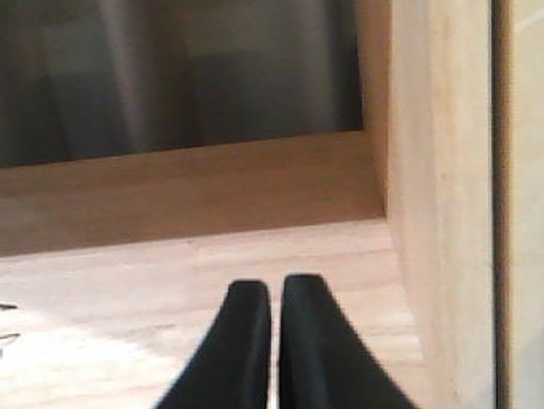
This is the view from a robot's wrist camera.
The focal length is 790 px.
The distance from the camera to point (x=445, y=397) is 0.31m.
Of point (x=152, y=74) and point (x=540, y=366), the one with the larger depth is point (x=152, y=74).
distance from point (x=445, y=397) to point (x=540, y=366) is roughly 0.04m
The photo places point (x=367, y=187) at a depth of 0.49m.
In this image, the depth of point (x=252, y=337) is roughly 0.10m.
The distance from point (x=252, y=337) to point (x=136, y=368) is 0.29m.
Comparing how far point (x=436, y=77) and point (x=136, y=368) are from the camera, the farther is point (x=136, y=368).
